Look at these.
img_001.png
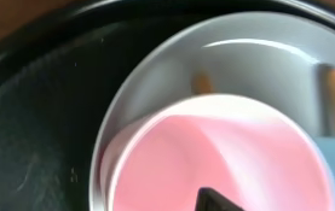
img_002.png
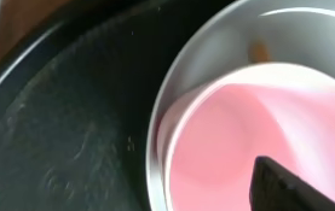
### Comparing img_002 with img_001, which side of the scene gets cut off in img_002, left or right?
right

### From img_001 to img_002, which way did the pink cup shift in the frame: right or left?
right

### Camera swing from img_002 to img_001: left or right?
right

